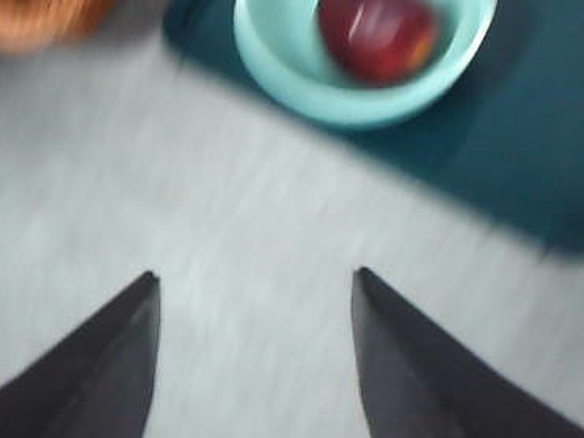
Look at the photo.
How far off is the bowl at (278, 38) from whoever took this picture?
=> About 36.4 centimeters
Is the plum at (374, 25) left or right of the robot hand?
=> Right
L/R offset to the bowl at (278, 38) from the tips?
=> Right: 1.3 centimeters
